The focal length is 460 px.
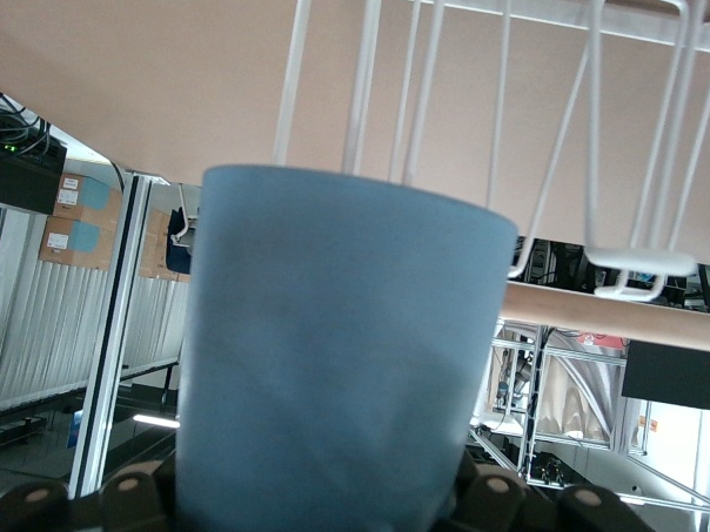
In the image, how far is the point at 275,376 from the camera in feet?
0.277

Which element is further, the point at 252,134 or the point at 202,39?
the point at 252,134

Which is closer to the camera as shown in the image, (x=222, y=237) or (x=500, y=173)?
(x=222, y=237)

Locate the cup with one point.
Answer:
[340,365]

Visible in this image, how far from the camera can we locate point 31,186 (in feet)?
2.418

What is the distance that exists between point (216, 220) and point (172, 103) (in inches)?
18.03

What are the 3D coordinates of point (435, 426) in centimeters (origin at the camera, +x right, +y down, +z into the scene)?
(1.6, 3.3, 9.3)

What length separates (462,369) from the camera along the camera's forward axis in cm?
9.4

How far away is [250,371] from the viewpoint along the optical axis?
0.086m

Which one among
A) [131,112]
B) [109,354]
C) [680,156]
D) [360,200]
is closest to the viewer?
[360,200]

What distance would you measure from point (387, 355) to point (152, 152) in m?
0.704

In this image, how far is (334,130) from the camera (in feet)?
1.612

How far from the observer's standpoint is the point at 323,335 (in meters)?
0.083

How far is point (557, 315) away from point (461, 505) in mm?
89

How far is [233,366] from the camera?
0.088m

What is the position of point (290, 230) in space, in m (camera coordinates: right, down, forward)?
(-0.012, -0.006, 0.082)

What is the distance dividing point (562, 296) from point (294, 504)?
12.3cm

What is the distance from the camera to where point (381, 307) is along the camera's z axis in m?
0.083
